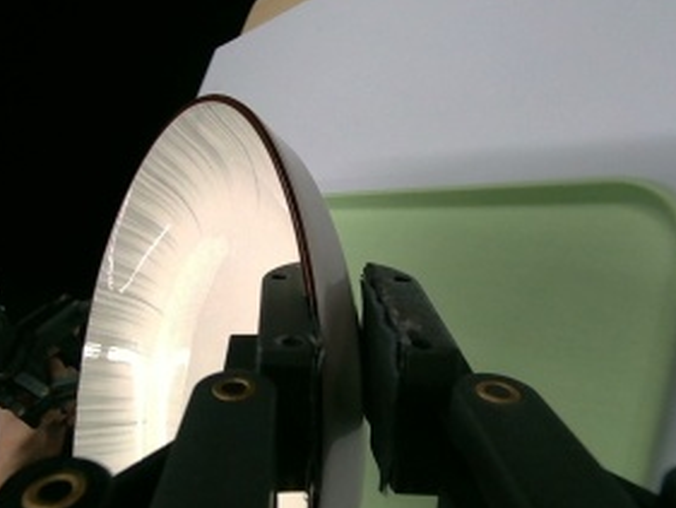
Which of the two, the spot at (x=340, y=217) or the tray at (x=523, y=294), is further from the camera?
spot at (x=340, y=217)
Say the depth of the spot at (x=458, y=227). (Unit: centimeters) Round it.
28
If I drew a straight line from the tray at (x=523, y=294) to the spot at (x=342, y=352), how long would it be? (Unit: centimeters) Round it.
18
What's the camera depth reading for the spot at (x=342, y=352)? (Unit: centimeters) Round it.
8
